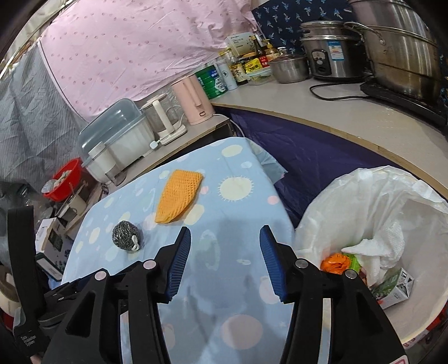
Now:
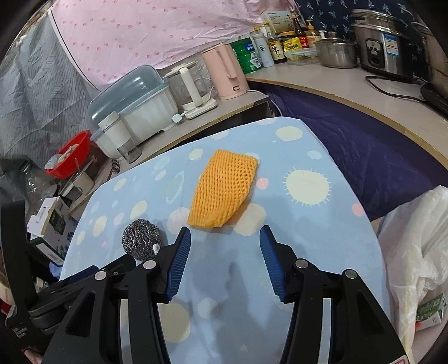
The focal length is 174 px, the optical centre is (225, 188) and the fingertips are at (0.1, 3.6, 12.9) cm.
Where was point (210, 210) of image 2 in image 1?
[167, 210]
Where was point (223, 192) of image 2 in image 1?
[176, 198]
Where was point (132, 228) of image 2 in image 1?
[118, 226]
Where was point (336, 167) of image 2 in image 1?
[261, 171]
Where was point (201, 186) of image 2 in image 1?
[163, 195]
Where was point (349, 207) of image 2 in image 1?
[265, 199]
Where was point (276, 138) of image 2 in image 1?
[220, 156]
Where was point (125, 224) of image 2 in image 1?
[114, 226]
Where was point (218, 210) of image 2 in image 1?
[171, 210]
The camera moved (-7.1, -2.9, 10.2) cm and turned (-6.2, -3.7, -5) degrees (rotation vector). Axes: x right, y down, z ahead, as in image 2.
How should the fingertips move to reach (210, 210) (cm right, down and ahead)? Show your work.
Match in image 1: (167, 210)
Lens distortion: too large to triangulate
Depth by eye ≈ 22.3 cm
Right of the camera = (x - centre x) · depth / focal length = (210 - 225) · 22.3 / 174 = -1.9 cm
Down from the camera = (y - centre y) · depth / focal length = (210 - 188) · 22.3 / 174 = 2.8 cm
From the fingertips = (right, down, depth) - fingertips = (-1.9, 2.8, 22.3) - (0.1, 3.6, 12.9) = (-2.0, -0.8, 9.4) cm
Would the fingertips close on that exact spot? no
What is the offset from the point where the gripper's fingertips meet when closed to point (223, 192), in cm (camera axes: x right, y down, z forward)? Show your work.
Match in image 1: (176, 198)
Lens distortion: too large to triangulate
Depth by eye ≈ 23.6 cm
Right of the camera = (x - centre x) · depth / focal length = (223 - 225) · 23.6 / 174 = -0.3 cm
Down from the camera = (y - centre y) · depth / focal length = (192 - 188) · 23.6 / 174 = 0.5 cm
From the fingertips = (right, down, depth) - fingertips = (-0.3, 0.5, 23.6) - (0.1, 3.6, 12.9) = (-0.4, -3.1, 10.7) cm
Would the fingertips close on that exact spot? no
